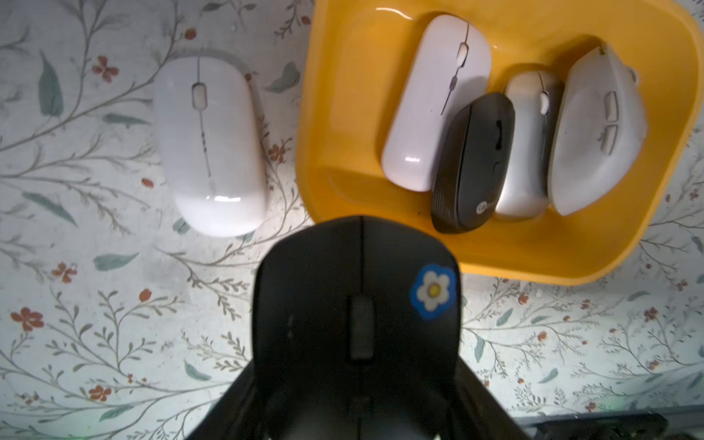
Depth of the spot at <102, 68> from the viewer? A rough figure will do. Write numbers in words.
sixteen centimetres
Straight-line distance, the spot at <271, 161> to the spot at <545, 32>? A rough figure will do. Write numbers in words.
twenty centimetres
Report the depth value at the spot at <545, 32>. A rough figure will do. Write numbers in words.
sixteen centimetres
Judging by depth only, is the spot at <558, 225> nearer to the viewer than the spot at <605, 94>? True or false?
false
distance the spot at <605, 94> and the spot at <296, 204>
A rough figure will do. Write numbers in words.
twenty-one centimetres
What's the z-distance of the spot at <271, 161> from the camera? A rough figure will do. Write numbers in words.
eighteen centimetres
Find the real distance, not the image one, between the spot at <102, 68> and the spot at <558, 225>. A rough figure will do. Write numbers in words.
thirty-four centimetres
